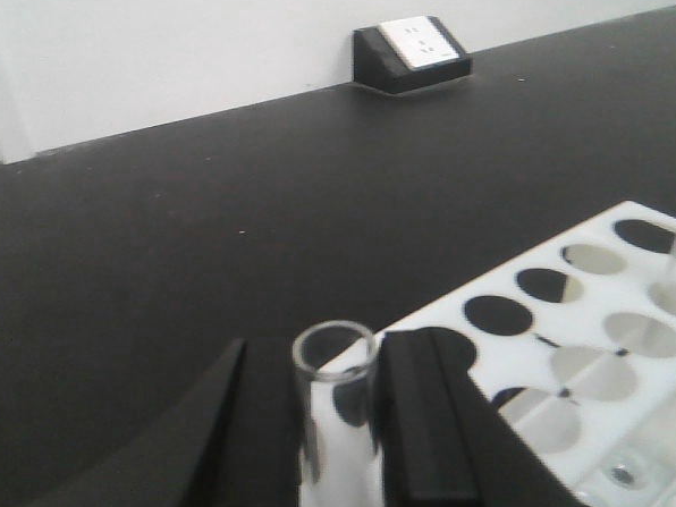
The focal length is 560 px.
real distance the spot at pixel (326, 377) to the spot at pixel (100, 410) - 22.9 centimeters
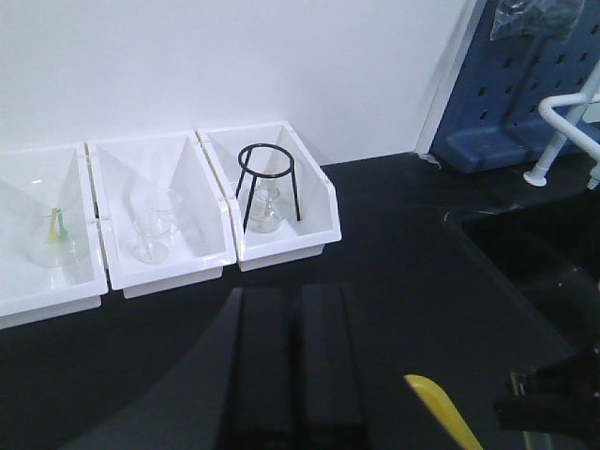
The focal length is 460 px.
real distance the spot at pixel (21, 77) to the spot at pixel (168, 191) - 25.9 centimeters
